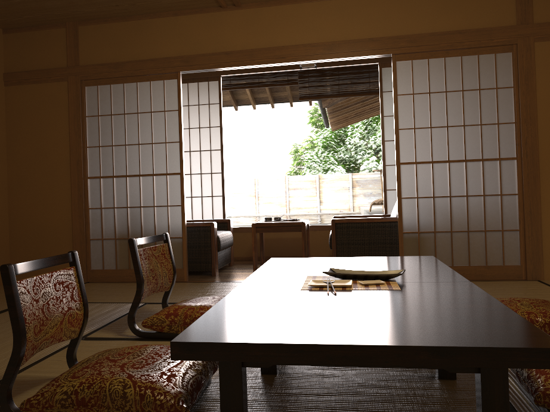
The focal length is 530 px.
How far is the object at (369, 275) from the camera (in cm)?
240.2
